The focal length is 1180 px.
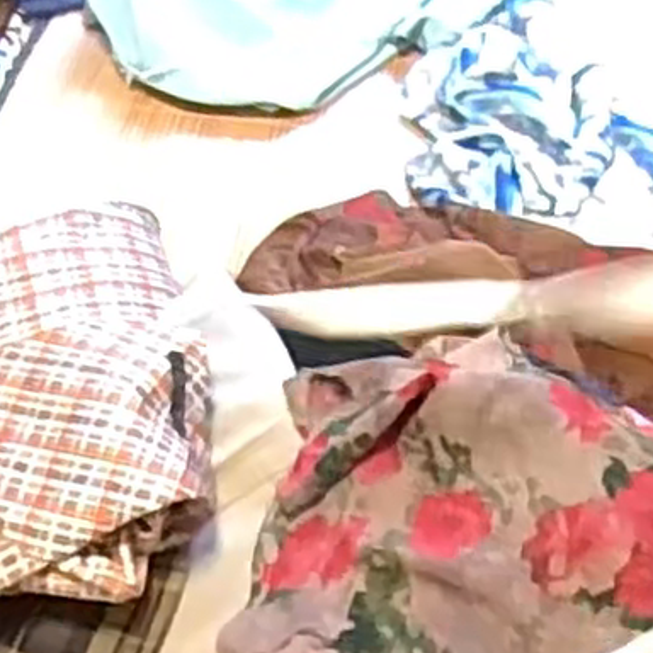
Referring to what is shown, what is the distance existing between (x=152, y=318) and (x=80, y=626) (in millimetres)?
190

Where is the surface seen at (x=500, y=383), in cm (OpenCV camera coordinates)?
(9.8, 3.2, 66.5)

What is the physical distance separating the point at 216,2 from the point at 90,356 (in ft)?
1.57

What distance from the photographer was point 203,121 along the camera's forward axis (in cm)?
103.8

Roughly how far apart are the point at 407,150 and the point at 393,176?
0.03 m

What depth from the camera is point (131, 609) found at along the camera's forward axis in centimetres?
69.8

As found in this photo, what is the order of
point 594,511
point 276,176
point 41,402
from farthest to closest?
point 276,176
point 41,402
point 594,511

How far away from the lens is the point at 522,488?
0.64 meters

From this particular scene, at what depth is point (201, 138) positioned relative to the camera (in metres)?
1.03

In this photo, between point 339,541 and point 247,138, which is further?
point 247,138

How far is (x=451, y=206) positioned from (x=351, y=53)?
215mm

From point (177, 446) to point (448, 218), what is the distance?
1.146ft

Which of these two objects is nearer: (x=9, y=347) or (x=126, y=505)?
(x=126, y=505)

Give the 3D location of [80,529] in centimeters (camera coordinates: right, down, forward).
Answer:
(-13.4, 11.1, 65.0)

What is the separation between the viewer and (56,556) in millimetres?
650

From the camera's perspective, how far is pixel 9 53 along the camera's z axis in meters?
1.14

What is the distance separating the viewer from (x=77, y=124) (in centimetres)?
102.9

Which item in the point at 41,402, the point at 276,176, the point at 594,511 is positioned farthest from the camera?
the point at 276,176

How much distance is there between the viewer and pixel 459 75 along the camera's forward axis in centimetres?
104.9

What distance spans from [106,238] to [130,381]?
0.450 feet

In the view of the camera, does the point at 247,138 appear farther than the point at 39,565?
Yes

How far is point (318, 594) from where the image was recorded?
2.131ft

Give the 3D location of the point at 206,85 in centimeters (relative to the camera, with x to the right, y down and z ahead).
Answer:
(-10.7, -21.6, 106.0)
